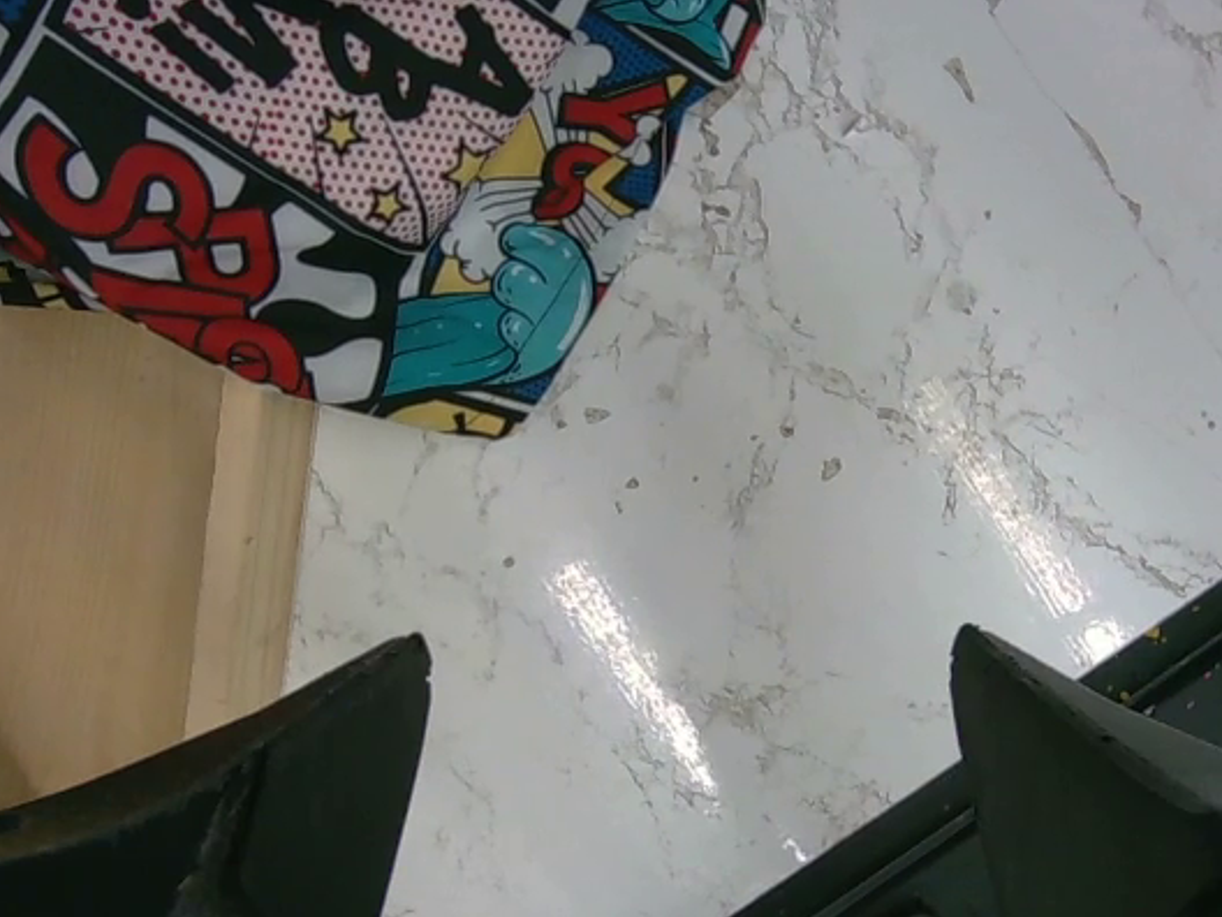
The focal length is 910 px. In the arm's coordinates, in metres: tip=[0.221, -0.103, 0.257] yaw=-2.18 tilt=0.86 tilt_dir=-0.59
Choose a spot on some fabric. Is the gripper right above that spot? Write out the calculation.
Fabric: at (369, 191)
Going straight down, the gripper lands at: (710, 570)
Error right in the picture ~ -0.119 m
Error up in the picture ~ 0.140 m
Picture right, in the arm's axes = (cos(yaw), sin(yaw)) = (cos(-2.18), sin(-2.18)) = (-0.572, -0.820)
Picture up, in the arm's axes = (-sin(yaw), cos(yaw)) = (0.820, -0.572)
Move = error right * picture right + error up * picture up = -0.119 * (-0.572, -0.820) + 0.140 * (0.820, -0.572) = (0.183, 0.017) m
Target = tip + move = (0.221, -0.103) + (0.183, 0.017) = (0.404, -0.086) m
Length of the move = sqrt(0.183**2 + 0.017**2) = 0.184 m
Lined up (within 0.02 m)? 0.184 >= 0.02, so no
